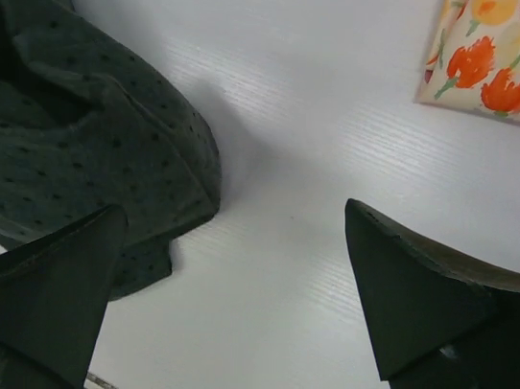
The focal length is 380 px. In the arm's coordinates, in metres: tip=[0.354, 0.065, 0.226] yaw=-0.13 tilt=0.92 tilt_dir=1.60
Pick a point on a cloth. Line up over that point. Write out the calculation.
Cloth: at (489, 60)
Going straight down, the gripper lands at: (289, 189)
Gap right in the picture ≈ 0.149 m
Gap up in the picture ≈ 0.092 m
Picture right, in the arm's axes = (cos(yaw), sin(yaw)) = (cos(-0.13), sin(-0.13)) = (0.992, -0.130)
Picture up, in the arm's axes = (-sin(yaw), cos(yaw)) = (0.130, 0.992)
Move = gap right × picture right + gap up × picture up = 0.149 × (0.992, -0.130) + 0.092 × (0.130, 0.992) = (0.160, 0.072) m
New position = tip + move = (0.354, 0.065) + (0.160, 0.072) = (0.514, 0.137) m
Length of the move = √(0.160² + 0.072²) = 0.175 m
Lined up before moving (within 0.02 m)? 0.175 ≥ 0.02, so no
